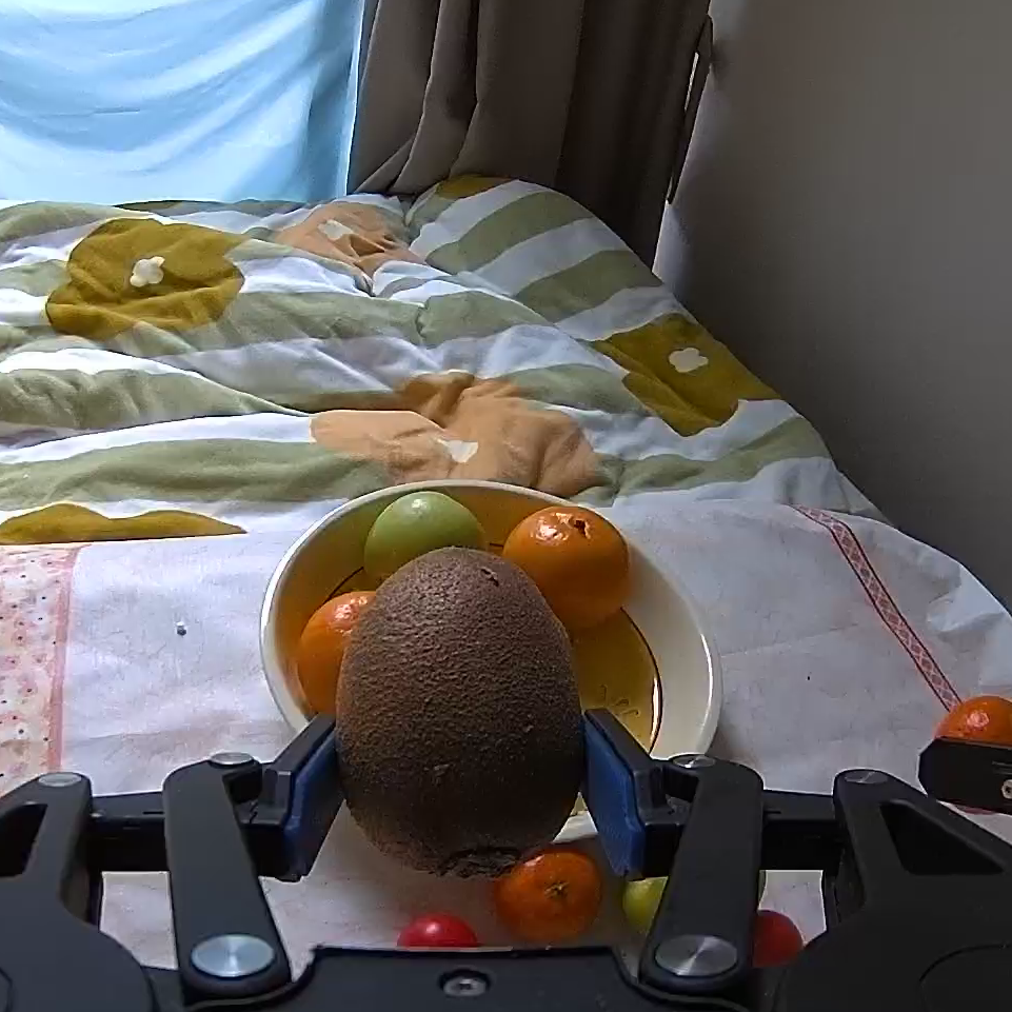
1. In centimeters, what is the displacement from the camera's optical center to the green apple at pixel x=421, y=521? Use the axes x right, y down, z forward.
-1.9, -1.4, 35.0
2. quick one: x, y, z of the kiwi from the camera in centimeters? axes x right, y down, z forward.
-0.1, 2.3, 12.7
